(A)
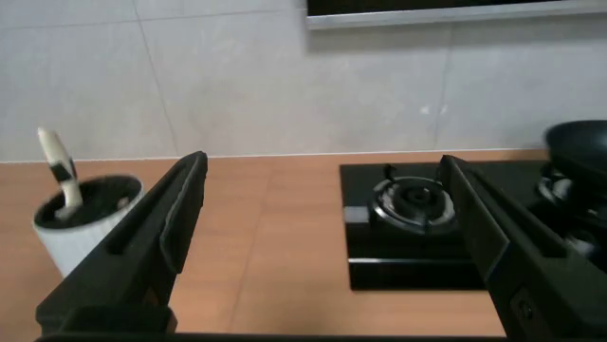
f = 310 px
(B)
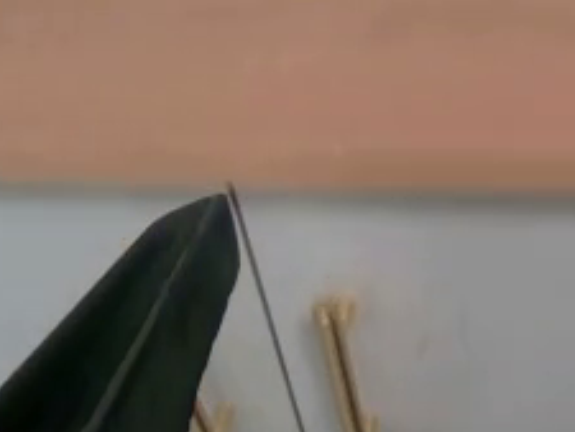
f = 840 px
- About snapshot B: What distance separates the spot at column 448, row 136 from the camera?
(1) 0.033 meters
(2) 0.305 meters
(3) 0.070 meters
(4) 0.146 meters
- (2)
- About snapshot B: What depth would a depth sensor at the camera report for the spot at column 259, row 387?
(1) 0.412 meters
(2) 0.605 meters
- (1)
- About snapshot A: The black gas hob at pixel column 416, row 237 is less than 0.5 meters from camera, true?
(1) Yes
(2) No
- (2)
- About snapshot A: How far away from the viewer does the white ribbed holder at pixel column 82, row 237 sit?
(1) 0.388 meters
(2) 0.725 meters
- (1)
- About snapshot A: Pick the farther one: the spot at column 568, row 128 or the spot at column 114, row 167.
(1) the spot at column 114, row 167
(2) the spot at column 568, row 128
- (1)
